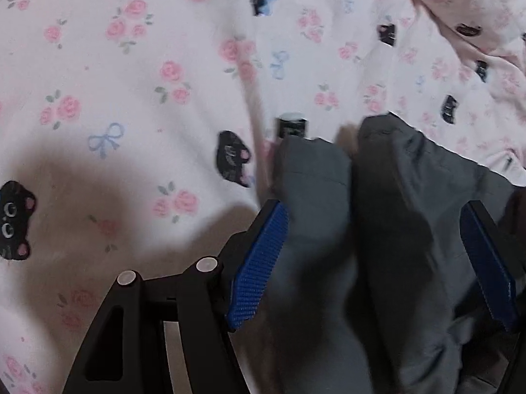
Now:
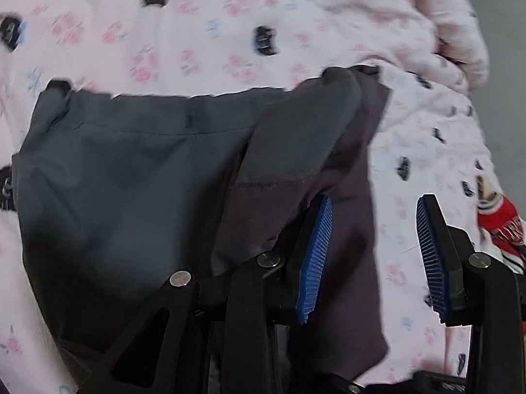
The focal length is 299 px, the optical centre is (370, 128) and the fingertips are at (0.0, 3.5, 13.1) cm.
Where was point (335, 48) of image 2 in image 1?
[490, 134]
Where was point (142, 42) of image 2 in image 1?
[378, 76]
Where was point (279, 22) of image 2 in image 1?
[463, 97]
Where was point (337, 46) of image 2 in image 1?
[491, 133]
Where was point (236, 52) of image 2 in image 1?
[429, 111]
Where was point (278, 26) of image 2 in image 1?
[461, 100]
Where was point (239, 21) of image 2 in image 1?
[438, 85]
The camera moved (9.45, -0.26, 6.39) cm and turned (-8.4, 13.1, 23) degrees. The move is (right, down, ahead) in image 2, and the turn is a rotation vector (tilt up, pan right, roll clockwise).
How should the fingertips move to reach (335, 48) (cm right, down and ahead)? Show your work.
Same point in image 1: (490, 134)
Lens distortion: too large to triangulate
Depth ≈ 33.8 cm
Right of the camera ≈ -4.0 cm
Down from the camera ≈ -9.2 cm
Offset = (right, down, depth) - fingertips = (-4.0, -9.2, 33.8) - (0.0, 3.5, 13.1) = (-4.0, -12.7, 20.7) cm
Between the fingers? no
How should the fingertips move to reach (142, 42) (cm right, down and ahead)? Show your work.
Same point in image 1: (378, 76)
Lens distortion: too large to triangulate
Depth ≈ 16.7 cm
Right of the camera ≈ -16.8 cm
Down from the camera ≈ -6.3 cm
Offset = (right, down, depth) - fingertips = (-16.8, -6.3, 16.7) - (0.0, 3.5, 13.1) = (-16.8, -9.8, 3.6) cm
Between the fingers? no
